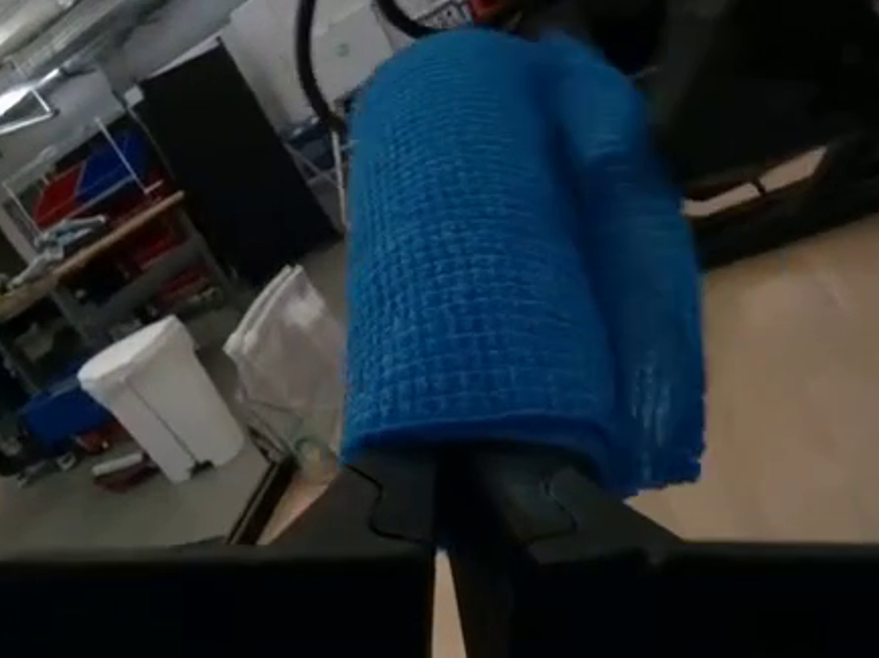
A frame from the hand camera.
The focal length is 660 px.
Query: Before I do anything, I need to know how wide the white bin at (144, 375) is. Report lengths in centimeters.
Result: I'd say 37.0 centimeters.
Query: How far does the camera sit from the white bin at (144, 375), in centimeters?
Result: Looks like 251.8 centimeters.
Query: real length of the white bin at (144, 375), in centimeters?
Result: Estimated 59.3 centimeters.
